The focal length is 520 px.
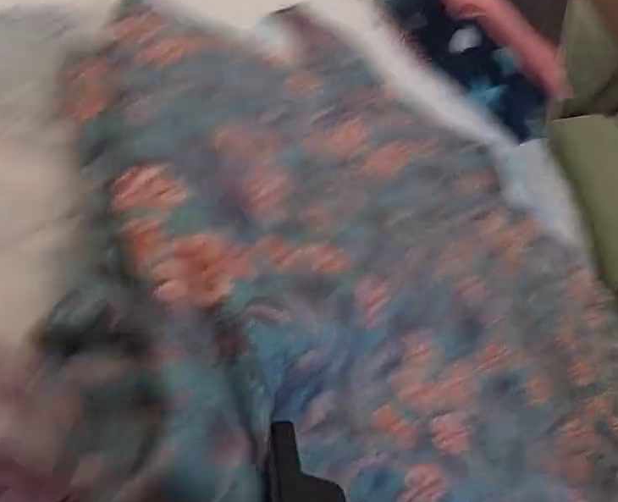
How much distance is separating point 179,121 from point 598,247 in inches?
46.99

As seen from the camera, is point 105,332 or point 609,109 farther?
point 609,109

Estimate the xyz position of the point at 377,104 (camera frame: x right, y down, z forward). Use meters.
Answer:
(0.051, -0.106, 0.367)

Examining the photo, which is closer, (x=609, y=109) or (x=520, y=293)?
(x=520, y=293)

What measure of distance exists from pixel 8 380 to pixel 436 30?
529mm

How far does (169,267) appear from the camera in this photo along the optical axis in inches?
6.08

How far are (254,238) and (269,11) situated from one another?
24.3 cm

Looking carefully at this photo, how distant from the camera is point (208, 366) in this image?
0.135 meters

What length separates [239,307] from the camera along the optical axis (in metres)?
0.160

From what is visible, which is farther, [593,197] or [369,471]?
[593,197]

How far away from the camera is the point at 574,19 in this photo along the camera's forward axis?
1.222 meters

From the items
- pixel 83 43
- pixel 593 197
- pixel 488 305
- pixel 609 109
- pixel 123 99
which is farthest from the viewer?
pixel 609 109

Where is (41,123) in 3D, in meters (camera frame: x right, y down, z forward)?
(-0.103, -0.053, 0.181)

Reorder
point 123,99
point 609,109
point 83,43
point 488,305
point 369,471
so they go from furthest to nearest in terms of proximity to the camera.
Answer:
point 609,109 → point 488,305 → point 83,43 → point 123,99 → point 369,471

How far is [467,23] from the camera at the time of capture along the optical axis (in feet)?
1.665

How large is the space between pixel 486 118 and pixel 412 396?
448mm

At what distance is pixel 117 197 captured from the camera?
0.159 meters

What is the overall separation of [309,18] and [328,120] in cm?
14.5

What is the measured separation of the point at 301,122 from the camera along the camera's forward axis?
0.273 meters

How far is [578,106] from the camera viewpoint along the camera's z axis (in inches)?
56.22

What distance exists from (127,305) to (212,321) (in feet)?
0.084

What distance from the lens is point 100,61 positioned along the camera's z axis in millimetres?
204

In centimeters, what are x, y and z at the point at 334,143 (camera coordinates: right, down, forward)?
(1.5, -6.0, 28.6)
